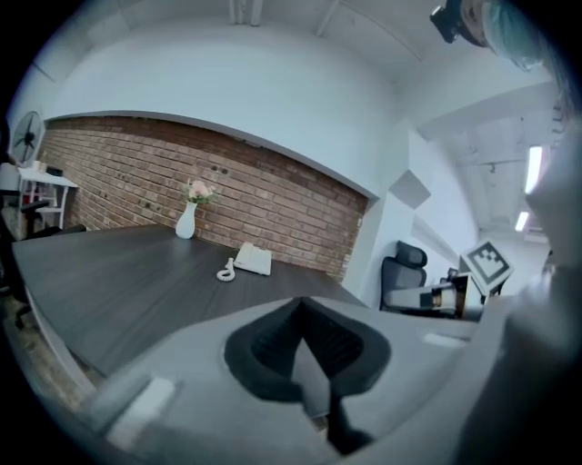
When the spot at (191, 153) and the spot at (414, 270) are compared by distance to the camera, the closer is the spot at (191, 153).
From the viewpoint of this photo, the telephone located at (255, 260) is 636 mm away.
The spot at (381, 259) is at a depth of 916 mm.
